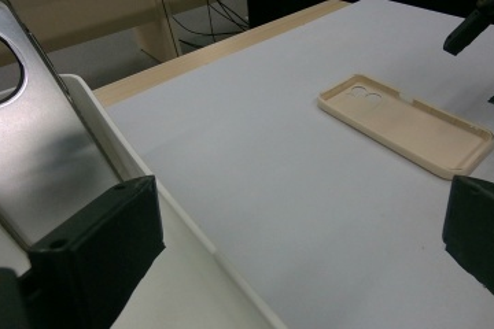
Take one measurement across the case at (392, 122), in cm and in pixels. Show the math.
Physical size ≈ 17.2 cm
Edges: (325, 92), (480, 161)
Size in pixels = √((480 - 325)² + (161 - 92)²) = 170 px
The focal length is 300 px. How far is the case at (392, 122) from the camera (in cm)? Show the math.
Distance from the camera = focal length · physical size / size in pixels = 300 · 17.2 / 170 = 30.4 cm
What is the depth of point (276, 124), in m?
0.321
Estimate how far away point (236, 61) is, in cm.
43.0
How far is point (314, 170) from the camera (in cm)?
26.9
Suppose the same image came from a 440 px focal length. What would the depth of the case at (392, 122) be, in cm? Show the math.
Distance from the camera = focal length · physical size / size in pixels = 440 · 17.2 / 170 = 44.5 cm
